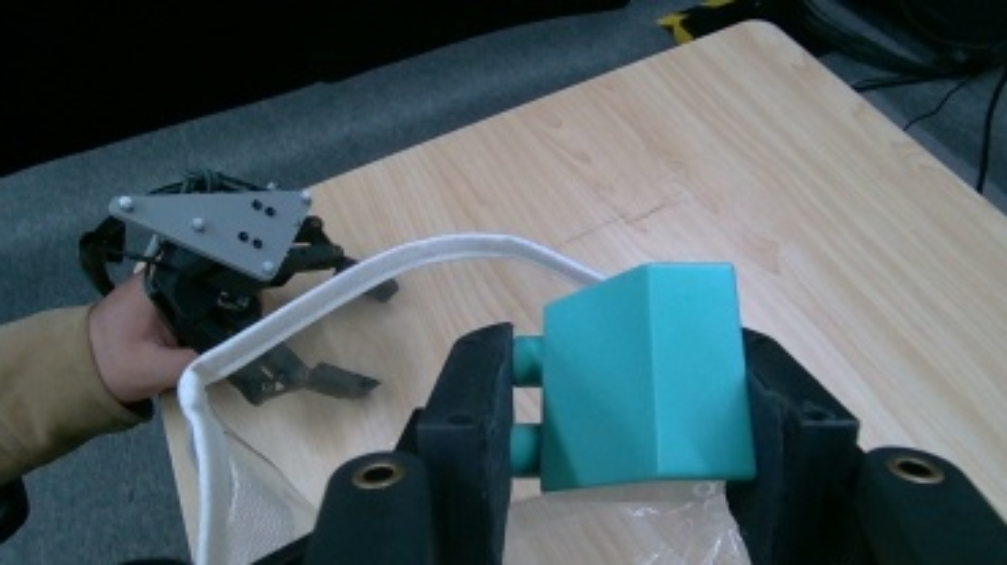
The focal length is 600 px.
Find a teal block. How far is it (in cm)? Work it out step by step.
Location: (631, 361)
Endpoints: (627, 274), (639, 481)
Size in the image = √((639 − 627)² + (481 − 274)²) = 207 px
Physical size ≈ 3.1 cm
Distance from the camera = focal length × physical size / size in the image = 600 × 3.1 / 207 = 9.0 cm
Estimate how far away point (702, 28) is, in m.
1.483
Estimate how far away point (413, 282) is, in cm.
42.7
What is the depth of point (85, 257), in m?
0.338
